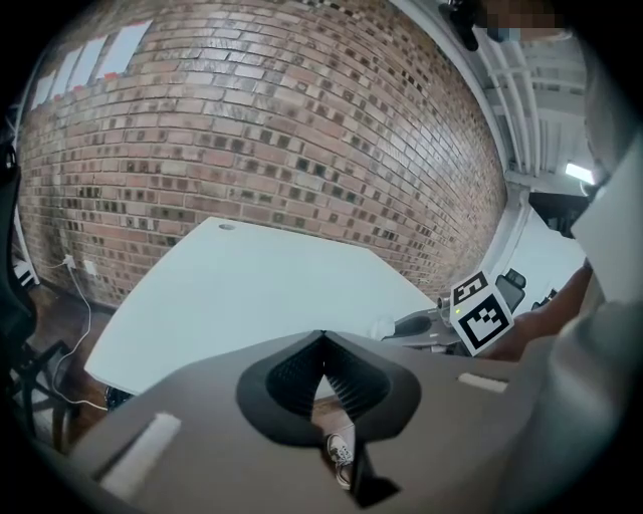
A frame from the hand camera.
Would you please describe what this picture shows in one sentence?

A fisheye view past a gripper's dark fingers shows an empty white table against a brick wall, with a device bearing black-and-white square markers on the right and part of a dark chair on the left.

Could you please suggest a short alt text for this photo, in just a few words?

Fisheye gripper view of an office

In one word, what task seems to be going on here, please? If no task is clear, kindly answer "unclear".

Unclear

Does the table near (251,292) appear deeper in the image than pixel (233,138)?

no

